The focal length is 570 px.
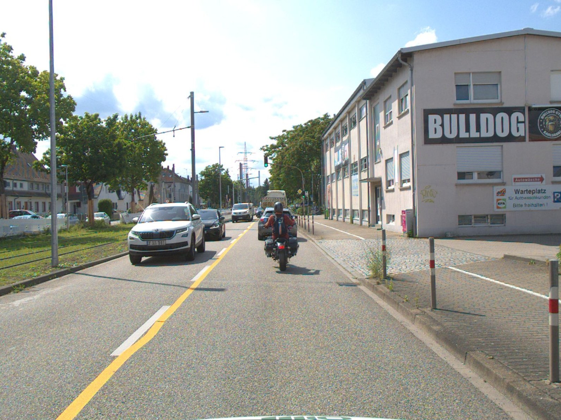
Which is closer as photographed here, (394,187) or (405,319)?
(405,319)

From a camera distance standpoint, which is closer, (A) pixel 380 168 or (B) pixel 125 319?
(B) pixel 125 319

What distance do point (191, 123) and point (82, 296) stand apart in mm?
34586

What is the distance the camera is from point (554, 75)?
23.9m

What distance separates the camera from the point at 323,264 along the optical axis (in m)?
15.7

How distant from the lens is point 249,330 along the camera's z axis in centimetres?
717

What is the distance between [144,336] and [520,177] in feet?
68.2

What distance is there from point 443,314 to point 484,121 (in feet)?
59.0

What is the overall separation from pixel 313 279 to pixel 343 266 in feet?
9.28

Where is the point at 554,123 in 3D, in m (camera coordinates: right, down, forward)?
(11.48, -3.48, 23.76)

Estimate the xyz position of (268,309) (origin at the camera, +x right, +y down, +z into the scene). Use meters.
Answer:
(-0.19, 1.44, 8.53)

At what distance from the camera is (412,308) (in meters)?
8.14

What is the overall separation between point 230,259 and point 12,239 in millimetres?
19253

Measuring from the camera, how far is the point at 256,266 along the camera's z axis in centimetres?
1490

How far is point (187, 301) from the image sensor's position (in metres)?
9.23

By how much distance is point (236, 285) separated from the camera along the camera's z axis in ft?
36.5

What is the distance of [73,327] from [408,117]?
65.9ft

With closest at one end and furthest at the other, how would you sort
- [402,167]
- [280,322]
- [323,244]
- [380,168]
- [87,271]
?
[280,322] < [87,271] < [323,244] < [402,167] < [380,168]

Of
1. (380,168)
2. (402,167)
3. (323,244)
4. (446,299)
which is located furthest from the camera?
(380,168)

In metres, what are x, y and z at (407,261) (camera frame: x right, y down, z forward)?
(3.39, 1.32, 15.17)

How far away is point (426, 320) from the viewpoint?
24.4ft

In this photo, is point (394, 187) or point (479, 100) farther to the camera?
point (394, 187)

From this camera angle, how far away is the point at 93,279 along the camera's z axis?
1321 cm
